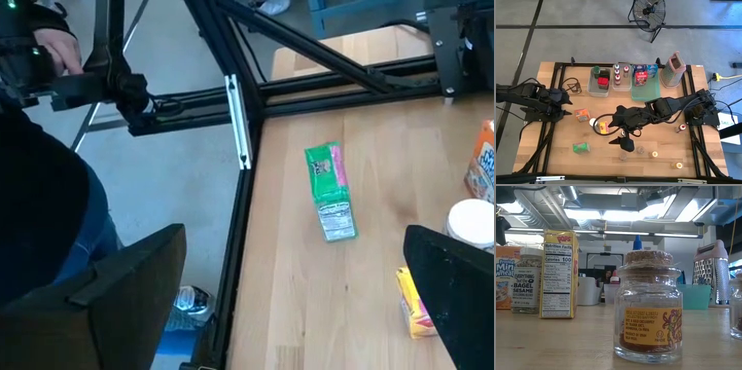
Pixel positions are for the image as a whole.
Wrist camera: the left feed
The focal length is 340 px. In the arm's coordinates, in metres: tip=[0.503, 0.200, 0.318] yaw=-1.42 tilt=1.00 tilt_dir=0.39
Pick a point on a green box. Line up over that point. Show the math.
Green box: at (330, 205)
Going straight down, the gripper lands at: (377, 358)
Gap right in the image ~ -0.018 m
Gap up in the image ~ 0.137 m
Image right, in the arm's axes = (cos(yaw), sin(yaw)) = (cos(-1.42), sin(-1.42)) = (0.150, -0.989)
Image up, in the arm's axes = (-sin(yaw), cos(yaw)) = (0.989, 0.150)
Move = gap right * image right + gap up * image up = -0.018 * (0.150, -0.989) + 0.137 * (0.989, 0.150) = (0.133, 0.038) m
Goal = tip + move = (0.503, 0.200) + (0.133, 0.038) = (0.636, 0.238) m
Distance to move = sqrt(0.133**2 + 0.038**2) = 0.138 m
Lined up to begin with (within 0.02 m)? 0.138 >= 0.02, so no
